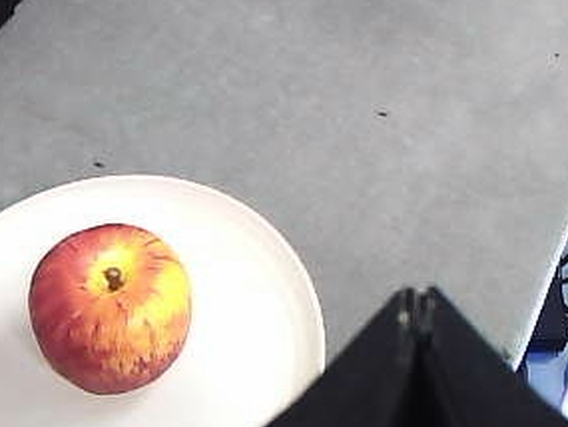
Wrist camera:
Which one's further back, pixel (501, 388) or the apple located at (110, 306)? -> the apple located at (110, 306)
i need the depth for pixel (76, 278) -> around 16.9 inches
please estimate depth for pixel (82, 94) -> around 21.8 inches
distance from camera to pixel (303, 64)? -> around 22.1 inches
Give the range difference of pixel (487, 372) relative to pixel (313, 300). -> around -14.9 inches
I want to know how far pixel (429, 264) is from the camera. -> around 19.6 inches
